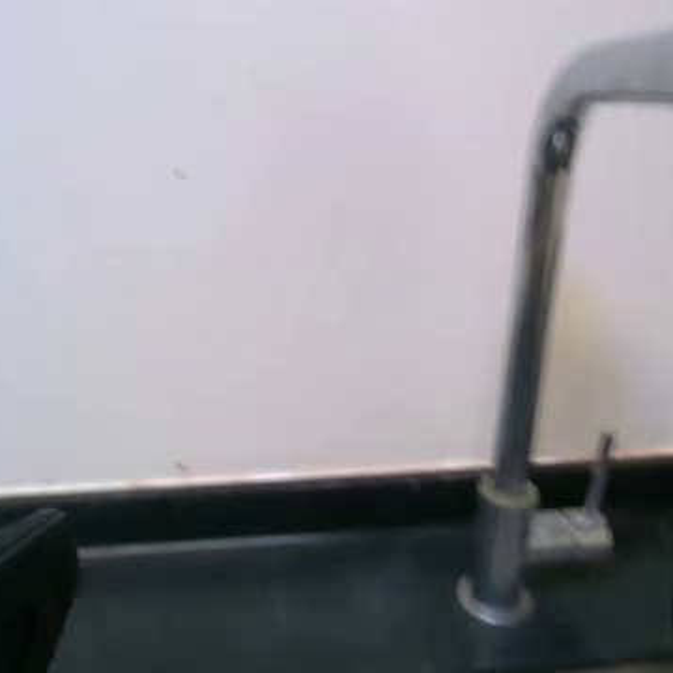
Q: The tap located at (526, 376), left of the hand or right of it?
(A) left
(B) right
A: (B)
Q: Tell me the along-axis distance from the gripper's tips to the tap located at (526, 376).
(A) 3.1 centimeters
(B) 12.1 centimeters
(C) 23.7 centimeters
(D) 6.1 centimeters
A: (C)
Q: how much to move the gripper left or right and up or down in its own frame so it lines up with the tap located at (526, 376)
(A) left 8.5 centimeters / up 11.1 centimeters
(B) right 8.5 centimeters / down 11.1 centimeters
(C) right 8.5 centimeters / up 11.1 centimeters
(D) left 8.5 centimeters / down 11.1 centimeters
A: (B)
